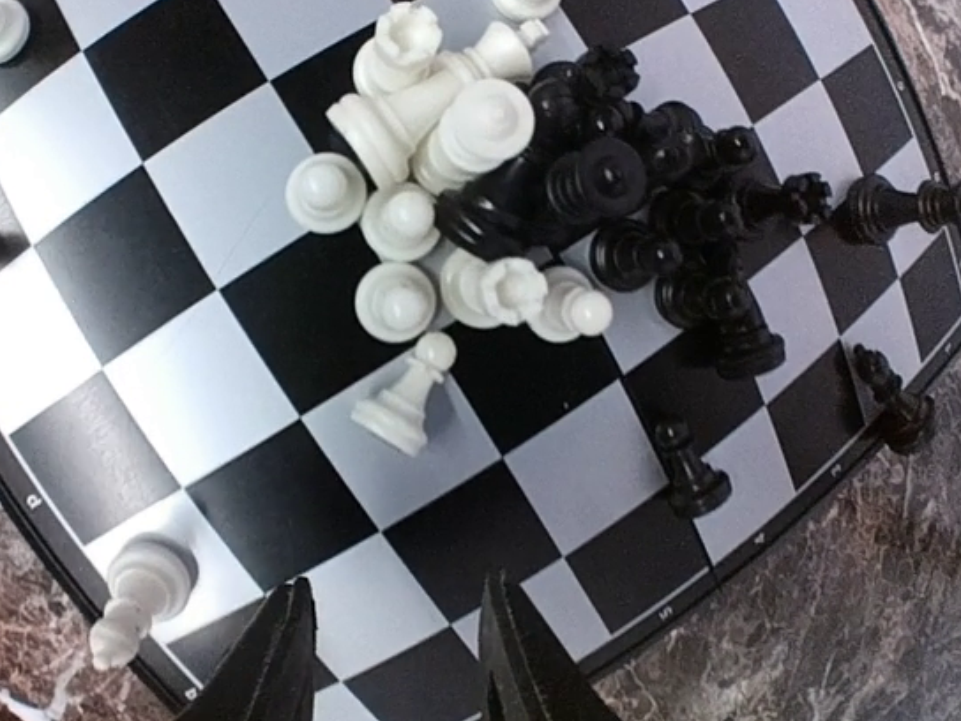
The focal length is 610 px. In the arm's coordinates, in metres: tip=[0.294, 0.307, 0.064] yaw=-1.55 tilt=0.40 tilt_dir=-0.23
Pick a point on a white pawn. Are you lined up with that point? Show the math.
White pawn: pixel (394, 416)
Going straight down, the gripper lands at: (382, 530)
Gap right in the picture ≈ 0.003 m
Gap up in the picture ≈ 0.028 m
Picture right, in the arm's axes = (cos(yaw), sin(yaw)) = (cos(-1.55), sin(-1.55)) = (0.021, -1.000)
Picture up, in the arm's axes = (-sin(yaw), cos(yaw)) = (1.000, 0.021)
Move = gap right × picture right + gap up × picture up = 0.003 × (0.021, -1.000) + 0.028 × (1.000, 0.021) = (0.028, -0.002) m
New position = tip + move = (0.294, 0.307) + (0.028, -0.002) = (0.322, 0.305) m
Length of the move = √(0.028² + (-0.002)²) = 0.028 m
Lined up (within 0.02 m)? 0.028 ≥ 0.02, so no
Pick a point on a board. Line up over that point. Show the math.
Board: pixel (154, 359)
Going straight down, the gripper lands at: (382, 530)
Gap right in the picture ≈ -0.047 m
Gap up in the picture ≈ 0.039 m
Picture right, in the arm's axes = (cos(yaw), sin(yaw)) = (cos(-1.55), sin(-1.55)) = (0.021, -1.000)
Picture up, in the arm's axes = (-sin(yaw), cos(yaw)) = (1.000, 0.021)
Move = gap right × picture right + gap up × picture up = -0.047 × (0.021, -1.000) + 0.039 × (1.000, 0.021) = (0.038, 0.048) m
New position = tip + move = (0.294, 0.307) + (0.038, 0.048) = (0.332, 0.355) m
Length of the move = √(0.038² + 0.048²) = 0.061 m
Lined up before the move (within 0.02 m)? 0.061 ≥ 0.02, so no
